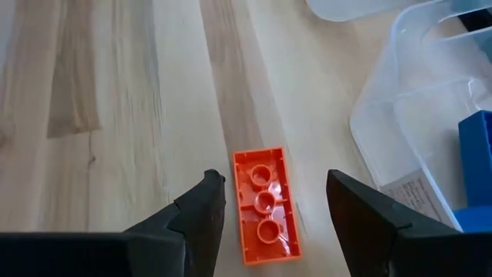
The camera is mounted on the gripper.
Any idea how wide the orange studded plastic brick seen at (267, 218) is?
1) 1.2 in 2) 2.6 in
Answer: 1
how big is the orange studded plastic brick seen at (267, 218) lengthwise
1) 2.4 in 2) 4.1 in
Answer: 1
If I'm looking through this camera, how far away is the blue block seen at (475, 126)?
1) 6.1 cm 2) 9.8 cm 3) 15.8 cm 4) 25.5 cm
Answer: 3
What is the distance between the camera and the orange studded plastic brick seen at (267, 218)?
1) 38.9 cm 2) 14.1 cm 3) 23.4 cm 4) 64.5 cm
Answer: 2
